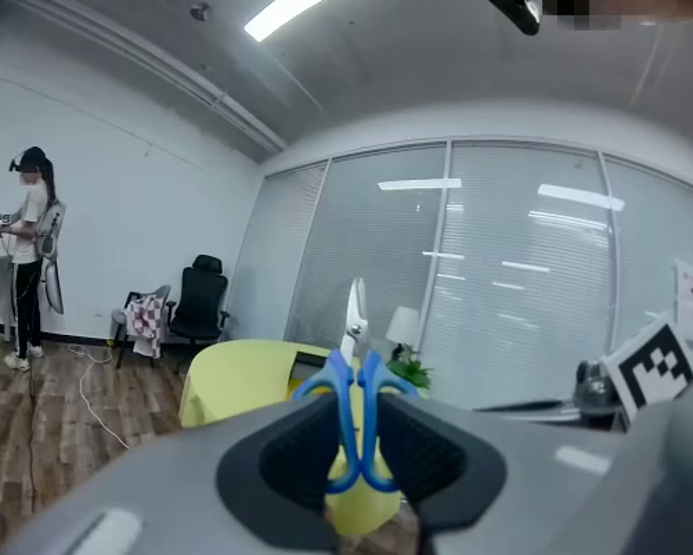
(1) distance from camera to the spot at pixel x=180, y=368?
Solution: 157.1 centimetres
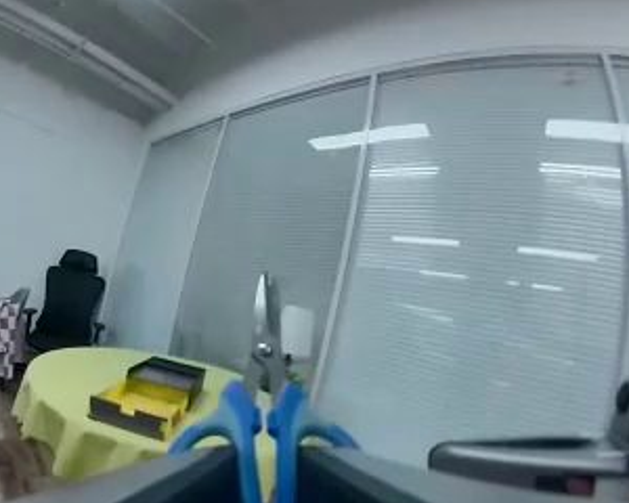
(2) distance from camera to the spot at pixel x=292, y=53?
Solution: 203.8 centimetres
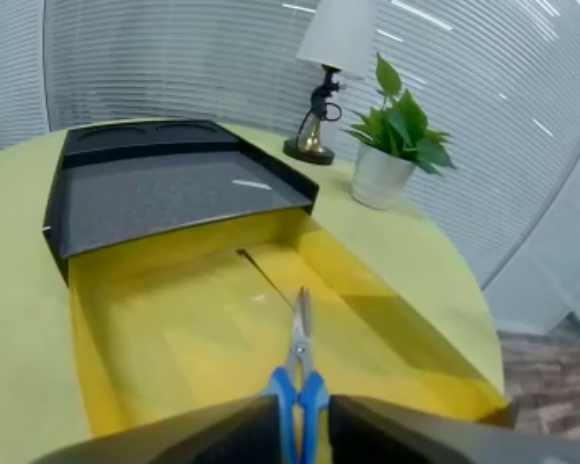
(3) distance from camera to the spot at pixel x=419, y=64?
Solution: 66.7 centimetres
